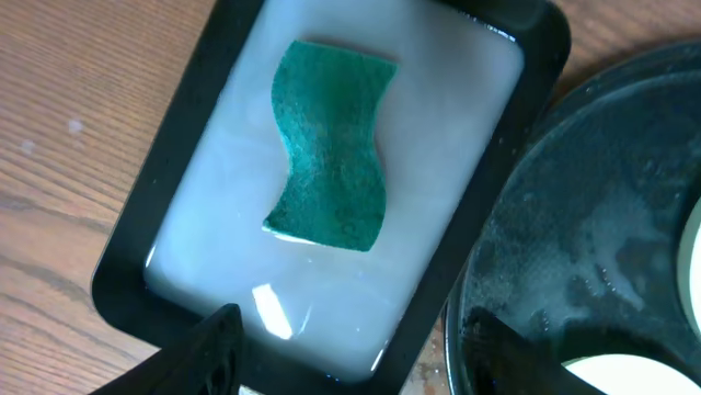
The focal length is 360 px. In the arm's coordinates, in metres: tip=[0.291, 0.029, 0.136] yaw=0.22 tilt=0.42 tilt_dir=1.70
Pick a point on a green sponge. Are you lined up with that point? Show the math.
Green sponge: pixel (332, 80)
Going straight down, the gripper lands at: (344, 249)
Offset right in the picture ≈ -0.008 m
Offset up in the picture ≈ 0.096 m
Picture right, in the arm's axes = (cos(yaw), sin(yaw)) = (cos(0.22), sin(0.22)) = (0.976, 0.218)
Picture up, in the arm's axes = (-sin(yaw), cos(yaw)) = (-0.218, 0.976)
Move = offset right * picture right + offset up * picture up = -0.008 * (0.976, 0.218) + 0.096 * (-0.218, 0.976) = (-0.029, 0.092) m
New position = tip + move = (0.291, 0.029) + (-0.029, 0.092) = (0.262, 0.121) m
Distance to move = sqrt((-0.029)^2 + 0.092^2) = 0.096 m
Lined up (within 0.02 m)? 0.096 >= 0.02, so no
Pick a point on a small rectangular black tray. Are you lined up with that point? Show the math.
Small rectangular black tray: pixel (529, 20)
Going straight down, the gripper lands at: (344, 249)
Offset right in the picture ≈ 0.107 m
Offset up in the picture ≈ 0.135 m
Picture right, in the arm's axes = (cos(yaw), sin(yaw)) = (cos(0.22), sin(0.22)) = (0.976, 0.218)
Picture up, in the arm's axes = (-sin(yaw), cos(yaw)) = (-0.218, 0.976)
Move = offset right * picture right + offset up * picture up = 0.107 * (0.976, 0.218) + 0.135 * (-0.218, 0.976) = (0.075, 0.155) m
New position = tip + move = (0.291, 0.029) + (0.075, 0.155) = (0.366, 0.184) m
Distance to move = sqrt(0.075^2 + 0.155^2) = 0.172 m
Lined up (within 0.02 m)? 0.172 >= 0.02, so no
